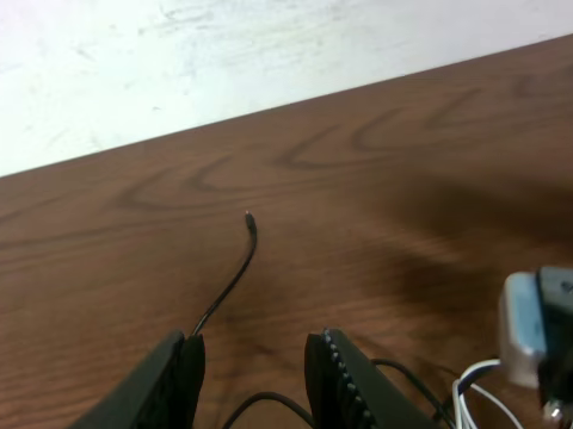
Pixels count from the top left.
Distance from point x=242, y=204 to point x=94, y=112? Use inches. Number only. Answer: 8.8
How far is point x=53, y=249 from where the picture was taken? Use inches. Number only. Answer: 16.4
how far away is point x=399, y=192 from point x=529, y=136
Use inches. Number only. Answer: 7.5
how far away is point x=399, y=192 from the camera in this shot
Use inches. Number only. Answer: 17.7
Is distance camera to point x=529, y=136 smaller than 15 inches? Answer: No.
